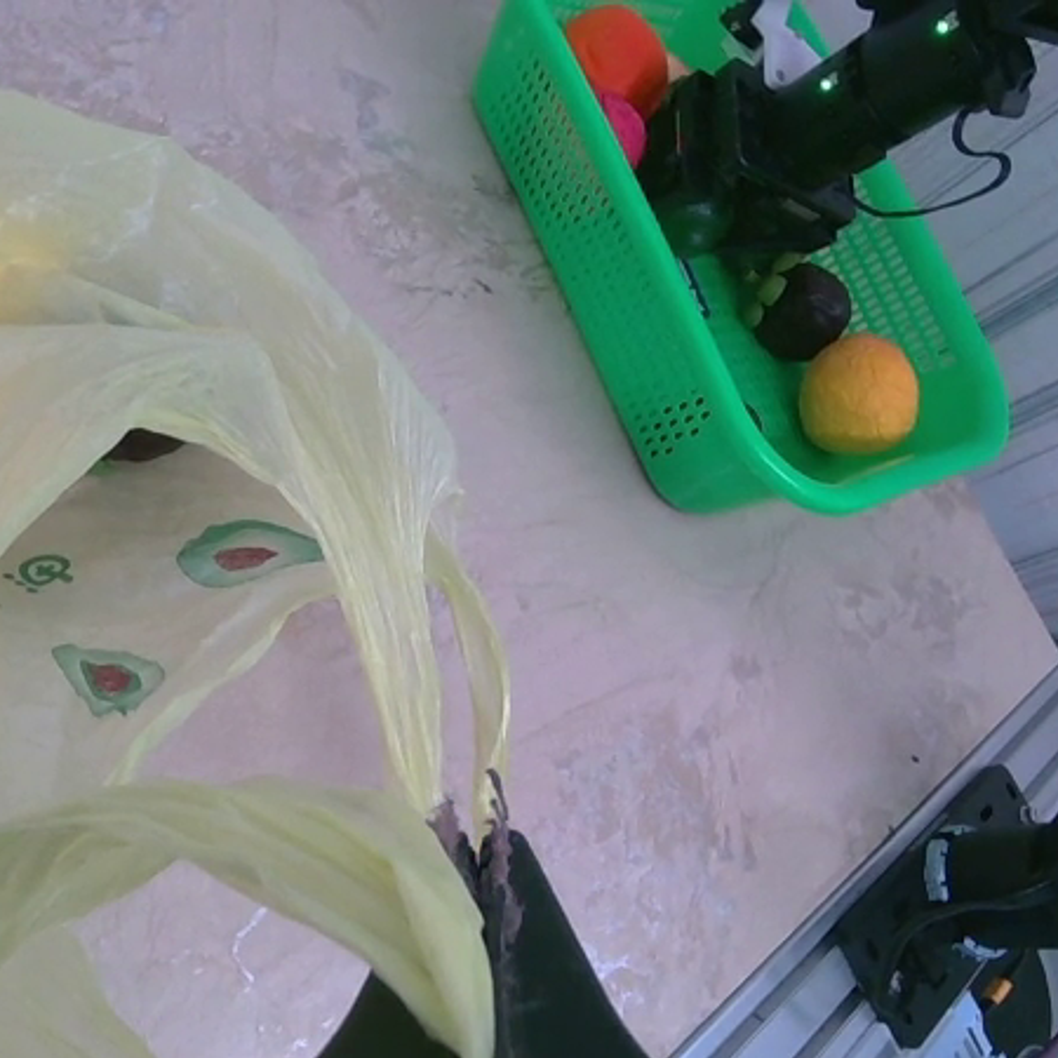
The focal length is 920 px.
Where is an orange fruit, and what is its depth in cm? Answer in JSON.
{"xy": [856, 400], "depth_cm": 54.6}
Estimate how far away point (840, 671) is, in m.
0.54
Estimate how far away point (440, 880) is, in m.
0.08
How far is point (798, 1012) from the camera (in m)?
0.44
